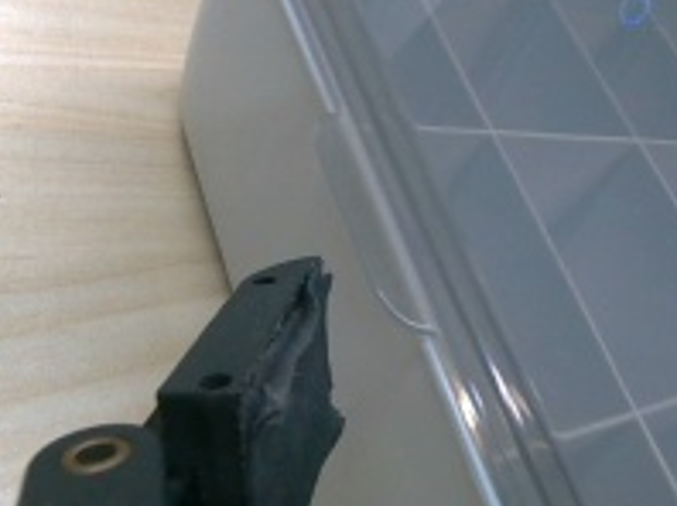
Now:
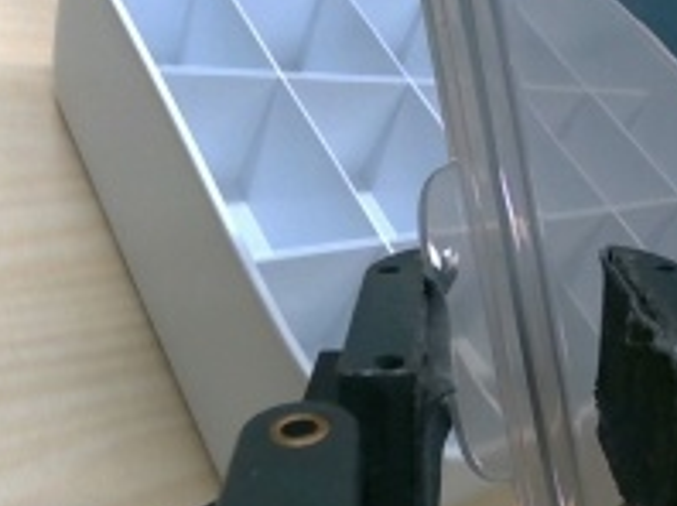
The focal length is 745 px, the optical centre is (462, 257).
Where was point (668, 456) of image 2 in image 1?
on the gripper
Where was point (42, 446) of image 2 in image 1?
out of view
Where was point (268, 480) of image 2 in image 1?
on the gripper
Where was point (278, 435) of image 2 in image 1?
on the gripper
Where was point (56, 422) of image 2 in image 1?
out of view
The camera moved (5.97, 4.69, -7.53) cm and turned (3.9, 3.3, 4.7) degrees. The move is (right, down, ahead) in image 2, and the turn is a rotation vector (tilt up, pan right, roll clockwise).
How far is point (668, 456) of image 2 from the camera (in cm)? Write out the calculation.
In image 1: it moves with the camera, so can't triangulate
Depth by eye: about 8.0 cm
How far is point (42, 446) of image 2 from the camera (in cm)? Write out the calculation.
In image 1: out of view, so can't triangulate
Depth by eye: about 19.9 cm
